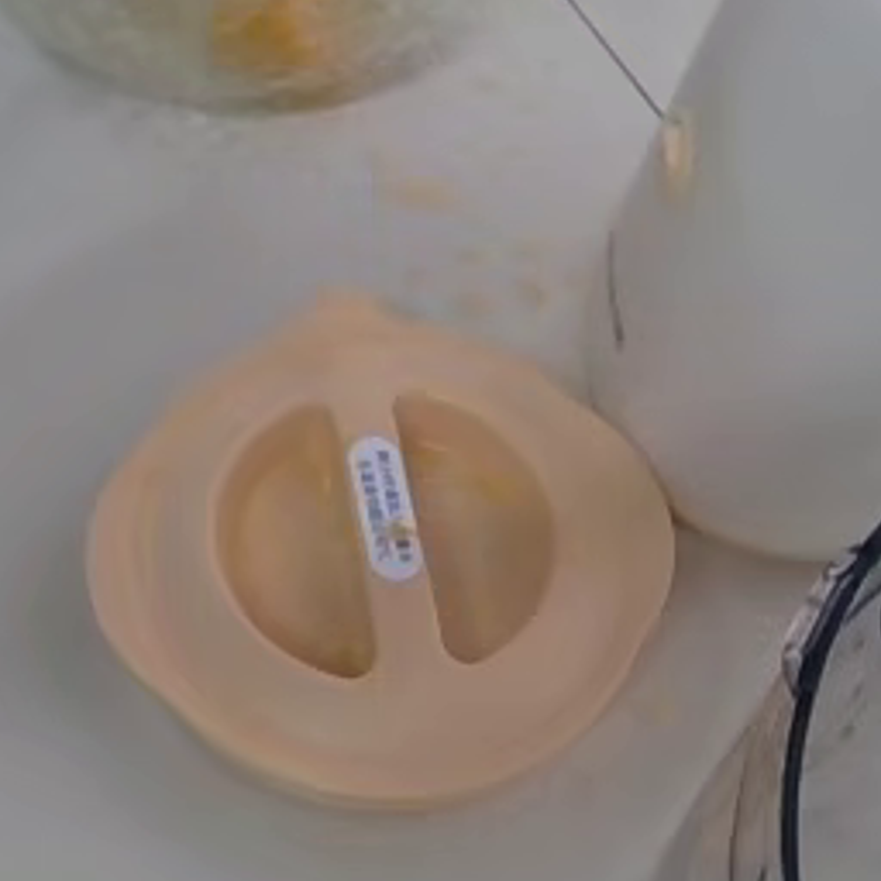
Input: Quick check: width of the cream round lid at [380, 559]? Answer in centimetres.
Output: 11.7
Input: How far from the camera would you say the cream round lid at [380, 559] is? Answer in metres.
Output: 0.299
